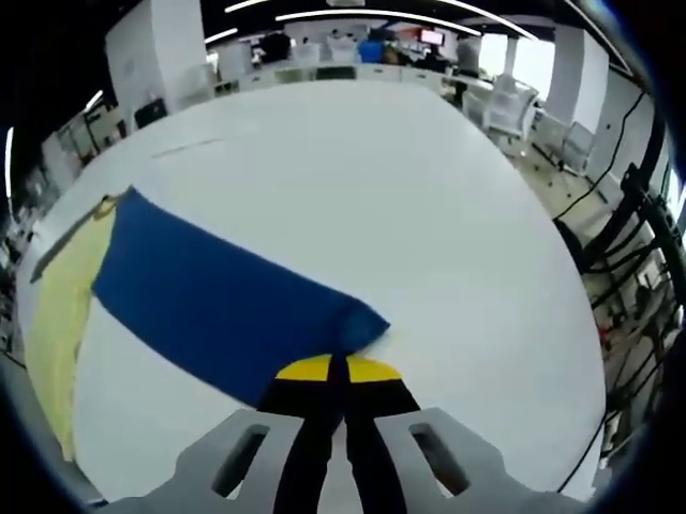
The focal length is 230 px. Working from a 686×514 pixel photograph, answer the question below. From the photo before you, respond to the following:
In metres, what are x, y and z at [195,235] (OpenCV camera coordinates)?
(-0.134, -0.021, 0.182)

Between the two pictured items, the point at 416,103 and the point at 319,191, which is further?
the point at 416,103

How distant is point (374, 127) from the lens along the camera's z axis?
12.48 inches

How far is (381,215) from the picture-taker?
18.6cm

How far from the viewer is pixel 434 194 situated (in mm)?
205

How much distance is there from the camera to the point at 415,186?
0.213 m

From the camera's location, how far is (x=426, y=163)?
24.4 cm

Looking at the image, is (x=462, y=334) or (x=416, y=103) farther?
(x=416, y=103)

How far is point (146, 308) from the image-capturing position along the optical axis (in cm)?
13.5

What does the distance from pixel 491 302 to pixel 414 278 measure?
0.200 feet

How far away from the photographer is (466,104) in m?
1.360

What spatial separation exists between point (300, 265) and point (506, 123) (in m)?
2.031

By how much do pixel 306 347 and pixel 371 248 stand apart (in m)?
0.083

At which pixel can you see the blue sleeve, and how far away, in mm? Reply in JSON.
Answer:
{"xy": [220, 306], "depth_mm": 140}

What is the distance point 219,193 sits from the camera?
22.3cm

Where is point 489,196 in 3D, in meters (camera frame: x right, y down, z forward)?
(0.166, -0.068, 0.205)

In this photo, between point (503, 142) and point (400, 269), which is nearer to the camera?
point (400, 269)

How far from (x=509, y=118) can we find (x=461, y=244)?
1989 mm
